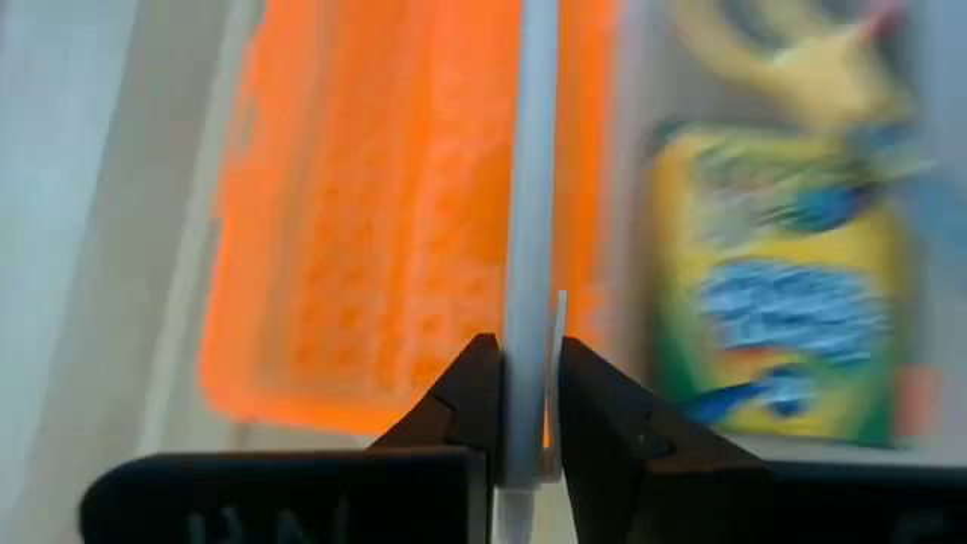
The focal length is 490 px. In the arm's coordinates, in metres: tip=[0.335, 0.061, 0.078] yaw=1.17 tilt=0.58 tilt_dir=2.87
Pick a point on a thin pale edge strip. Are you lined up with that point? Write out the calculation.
Thin pale edge strip: at (558, 342)
Going straight down, the gripper lands at: (533, 362)
Error right in the picture ≈ 0.005 m
Error up in the picture ≈ 0.003 m
Picture right, in the arm's axes = (cos(yaw), sin(yaw)) = (cos(1.17), sin(1.17)) = (0.390, 0.921)
Picture up, in the arm's axes = (-sin(yaw), cos(yaw)) = (-0.921, 0.390)
Move = error right × picture right + error up × picture up = 0.005 × (0.390, 0.921) + 0.003 × (-0.921, 0.390) = (-0.001, 0.006) m
Target = tip + move = (0.335, 0.061) + (-0.001, 0.006) = (0.334, 0.067) m
Distance to move = √((-0.001)² + 0.006²) = 0.006 m
Lined up (within 0.02 m)? 0.006 < 0.02, so yes
